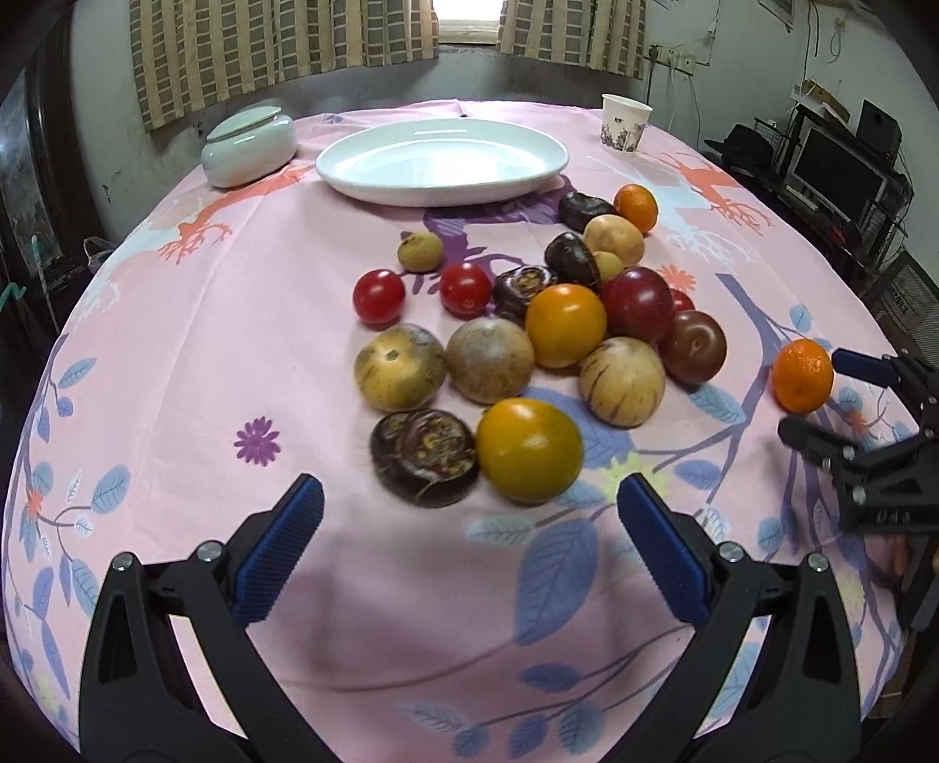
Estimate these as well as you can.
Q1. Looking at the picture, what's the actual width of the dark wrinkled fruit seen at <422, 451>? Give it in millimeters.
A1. About 38 millimeters across.

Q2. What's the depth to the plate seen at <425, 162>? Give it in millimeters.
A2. 340 millimeters from the camera.

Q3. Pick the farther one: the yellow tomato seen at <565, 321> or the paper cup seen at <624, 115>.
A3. I'd go with the paper cup.

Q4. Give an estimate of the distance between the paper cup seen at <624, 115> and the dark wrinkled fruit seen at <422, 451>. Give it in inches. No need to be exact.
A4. Estimated: 19 inches.

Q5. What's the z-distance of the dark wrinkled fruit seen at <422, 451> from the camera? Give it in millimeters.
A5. Somewhere near 130 millimeters.

